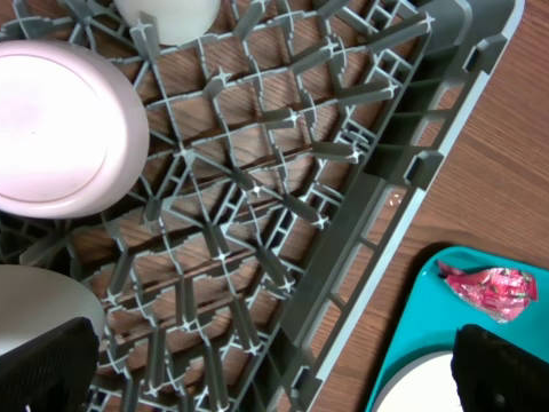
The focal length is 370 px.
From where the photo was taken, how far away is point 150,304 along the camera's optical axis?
0.328 m

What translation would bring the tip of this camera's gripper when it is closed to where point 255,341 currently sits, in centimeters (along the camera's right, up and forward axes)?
(-1.6, -8.4, 22.8)

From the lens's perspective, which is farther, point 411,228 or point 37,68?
point 411,228

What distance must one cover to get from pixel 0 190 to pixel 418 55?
34.5cm

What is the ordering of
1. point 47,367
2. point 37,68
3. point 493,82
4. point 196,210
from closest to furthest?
point 47,367 → point 37,68 → point 196,210 → point 493,82

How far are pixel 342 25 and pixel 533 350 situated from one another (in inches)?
18.51

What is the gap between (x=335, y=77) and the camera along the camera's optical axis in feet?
1.083

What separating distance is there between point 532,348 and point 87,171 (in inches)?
21.85

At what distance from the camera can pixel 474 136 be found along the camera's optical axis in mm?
400

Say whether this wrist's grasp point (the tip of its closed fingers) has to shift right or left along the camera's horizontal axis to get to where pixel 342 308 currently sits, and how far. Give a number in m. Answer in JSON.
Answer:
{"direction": "right", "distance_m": 0.053}

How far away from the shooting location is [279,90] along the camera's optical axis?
32.9cm

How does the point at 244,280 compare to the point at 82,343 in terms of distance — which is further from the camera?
the point at 244,280

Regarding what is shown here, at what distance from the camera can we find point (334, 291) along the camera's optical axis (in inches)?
12.04

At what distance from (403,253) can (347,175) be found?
0.116 m

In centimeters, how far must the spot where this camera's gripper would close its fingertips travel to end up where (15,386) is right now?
5.5

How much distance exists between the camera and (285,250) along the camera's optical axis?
35.9 centimetres

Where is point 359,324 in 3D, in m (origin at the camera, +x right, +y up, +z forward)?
(0.093, -0.129, 0.403)

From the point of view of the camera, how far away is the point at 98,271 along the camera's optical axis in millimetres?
310

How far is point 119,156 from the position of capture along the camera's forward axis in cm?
22.5

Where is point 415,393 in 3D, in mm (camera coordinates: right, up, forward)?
(162, -214, 420)

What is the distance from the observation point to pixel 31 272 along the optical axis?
22.9 cm

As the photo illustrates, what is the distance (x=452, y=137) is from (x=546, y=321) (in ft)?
1.209

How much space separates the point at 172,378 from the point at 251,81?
0.888ft

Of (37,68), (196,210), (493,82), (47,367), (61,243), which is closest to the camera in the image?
(47,367)

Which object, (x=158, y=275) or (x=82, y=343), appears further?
(x=158, y=275)

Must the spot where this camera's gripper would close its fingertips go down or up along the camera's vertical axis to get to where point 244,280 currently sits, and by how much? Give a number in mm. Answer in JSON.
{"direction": "down", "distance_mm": 37}

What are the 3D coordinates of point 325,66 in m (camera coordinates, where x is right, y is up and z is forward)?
(0.046, 0.125, 0.334)
